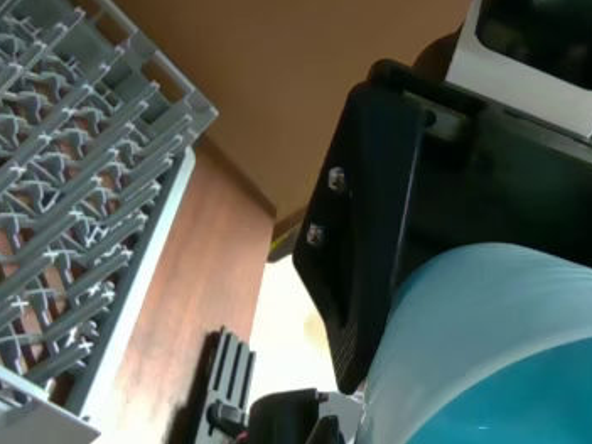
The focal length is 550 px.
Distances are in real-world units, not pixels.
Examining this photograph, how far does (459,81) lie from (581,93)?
0.038 metres

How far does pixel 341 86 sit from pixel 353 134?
2.341 feet

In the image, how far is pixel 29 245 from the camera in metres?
0.513

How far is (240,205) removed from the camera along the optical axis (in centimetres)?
88.8

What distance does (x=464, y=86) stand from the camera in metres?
0.175

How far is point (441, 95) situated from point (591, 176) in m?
0.051

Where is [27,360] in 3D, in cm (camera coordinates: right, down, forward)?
(-22.0, 11.5, 47.4)

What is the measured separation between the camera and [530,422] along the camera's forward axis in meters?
0.122

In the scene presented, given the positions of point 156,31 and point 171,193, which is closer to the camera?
point 171,193

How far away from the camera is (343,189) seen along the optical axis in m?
0.160

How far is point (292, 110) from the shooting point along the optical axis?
862mm

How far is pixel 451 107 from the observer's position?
0.167 m

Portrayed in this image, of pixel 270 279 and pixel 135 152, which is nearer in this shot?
pixel 135 152

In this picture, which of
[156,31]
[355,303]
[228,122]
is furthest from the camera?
[228,122]

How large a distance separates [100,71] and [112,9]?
0.359ft

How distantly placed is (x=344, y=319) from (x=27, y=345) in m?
0.426

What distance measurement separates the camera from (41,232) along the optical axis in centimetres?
54.6

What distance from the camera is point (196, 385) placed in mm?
607

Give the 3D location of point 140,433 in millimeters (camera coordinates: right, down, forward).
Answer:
(-143, 197, 520)

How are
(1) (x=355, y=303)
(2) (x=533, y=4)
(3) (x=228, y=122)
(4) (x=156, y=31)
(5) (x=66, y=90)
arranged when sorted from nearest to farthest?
(1) (x=355, y=303), (2) (x=533, y=4), (5) (x=66, y=90), (4) (x=156, y=31), (3) (x=228, y=122)

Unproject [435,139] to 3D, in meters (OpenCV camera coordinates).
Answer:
(0.043, -0.025, 0.164)

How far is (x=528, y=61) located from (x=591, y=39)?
1.9cm
